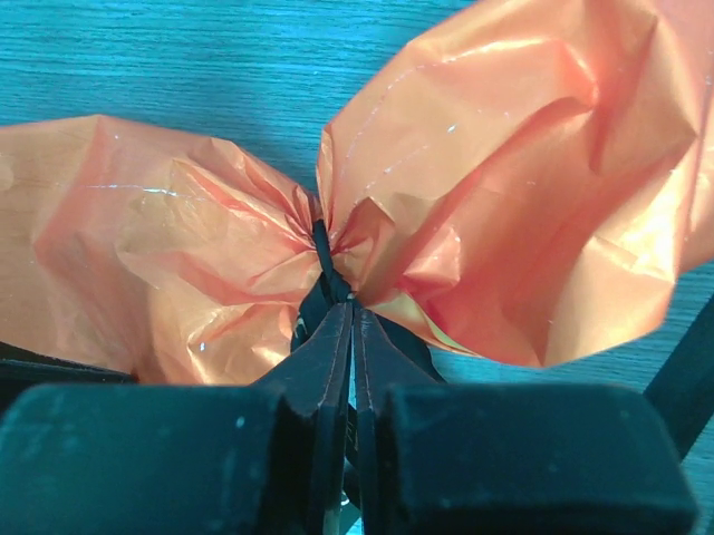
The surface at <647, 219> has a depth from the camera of 13 cm.
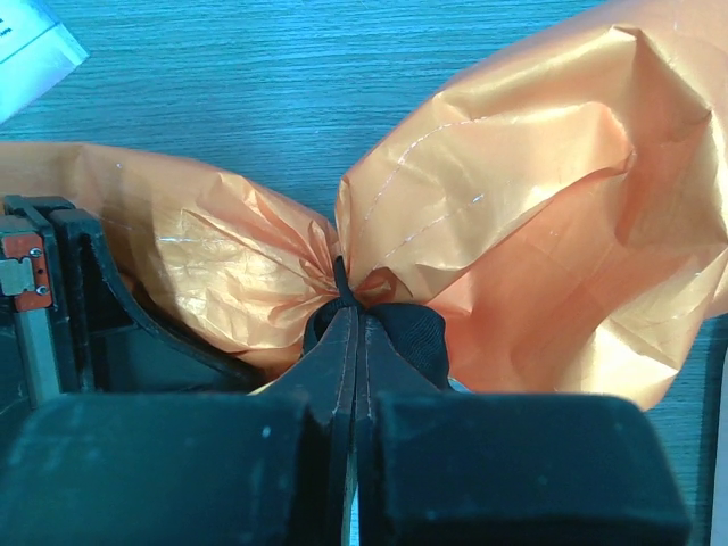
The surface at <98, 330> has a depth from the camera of 14 cm.
